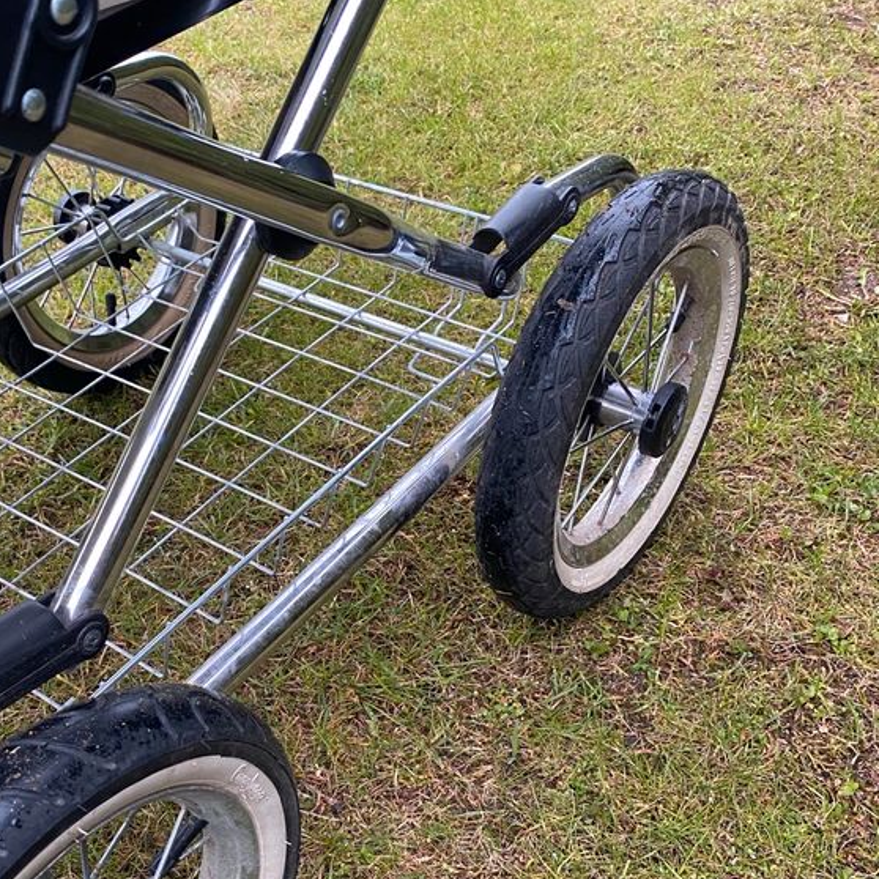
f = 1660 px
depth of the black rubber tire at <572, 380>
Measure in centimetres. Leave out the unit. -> 94.9
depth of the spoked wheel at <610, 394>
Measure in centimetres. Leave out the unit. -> 102.5
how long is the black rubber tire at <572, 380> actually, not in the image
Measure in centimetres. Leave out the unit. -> 25.7
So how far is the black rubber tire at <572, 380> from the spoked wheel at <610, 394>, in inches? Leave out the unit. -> 3.3
